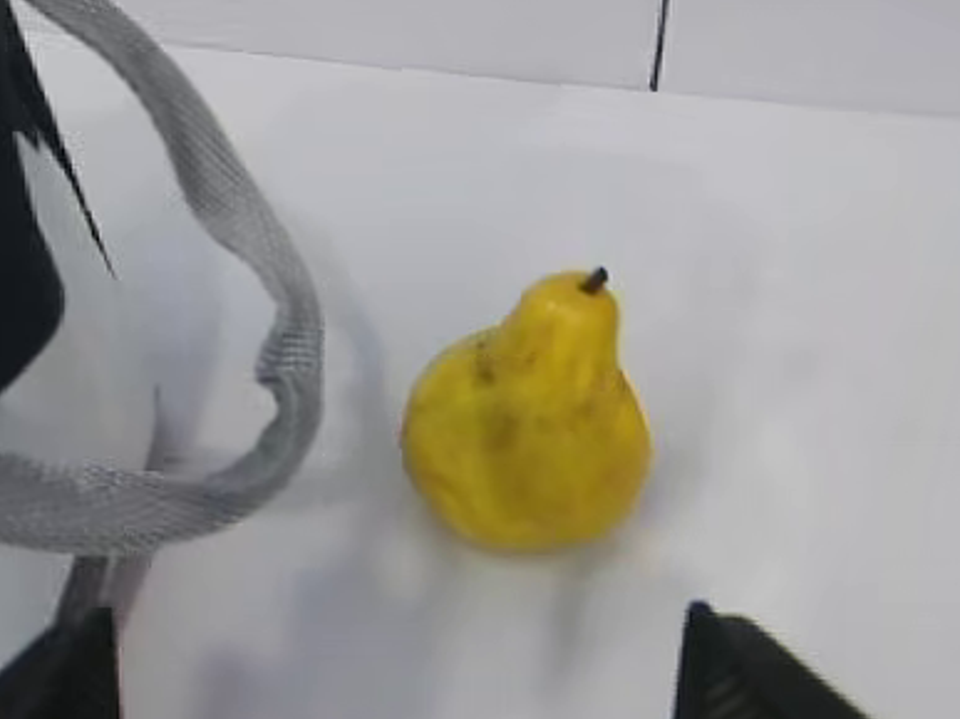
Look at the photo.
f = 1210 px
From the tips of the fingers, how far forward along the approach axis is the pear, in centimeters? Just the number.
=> 20.9
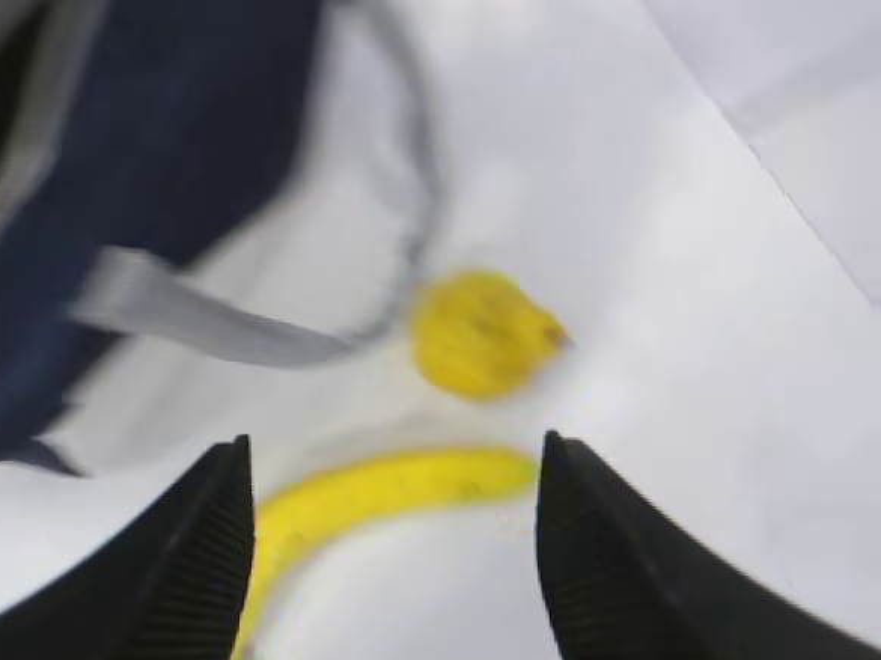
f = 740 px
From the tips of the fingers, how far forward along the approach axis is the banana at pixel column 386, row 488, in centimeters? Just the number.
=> 21.5
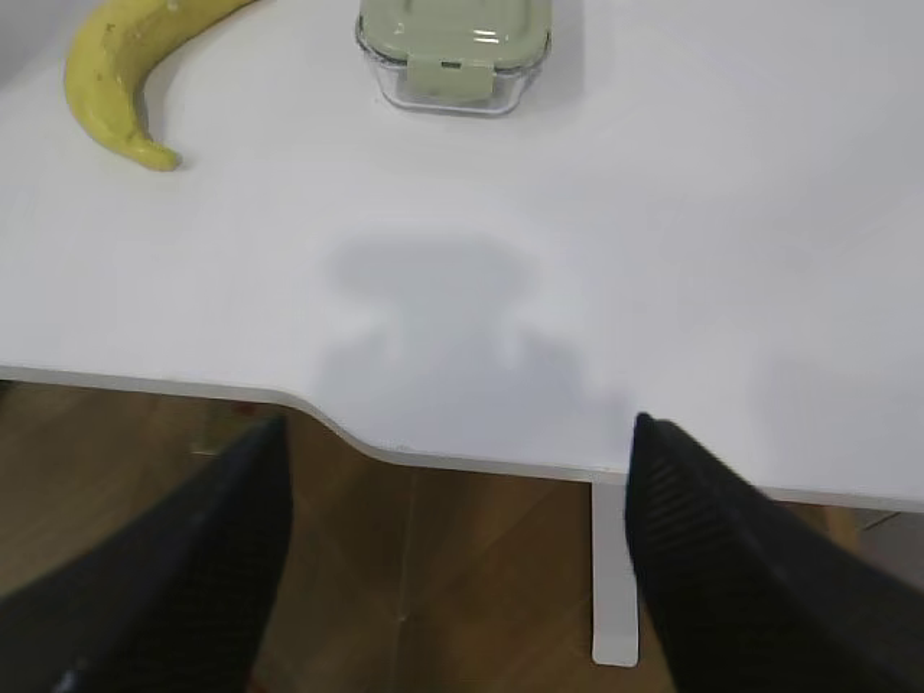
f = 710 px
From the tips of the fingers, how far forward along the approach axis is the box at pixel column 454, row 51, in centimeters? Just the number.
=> 29.3
